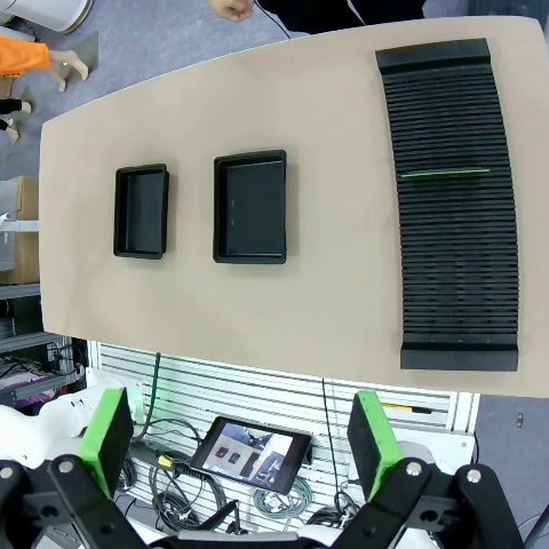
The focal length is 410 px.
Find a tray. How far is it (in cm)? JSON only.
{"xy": [248, 180], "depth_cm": 71.3}
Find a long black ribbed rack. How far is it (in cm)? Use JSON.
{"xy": [446, 125], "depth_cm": 51.5}
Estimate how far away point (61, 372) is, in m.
2.217
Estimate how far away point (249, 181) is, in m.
0.712
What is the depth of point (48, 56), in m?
2.046
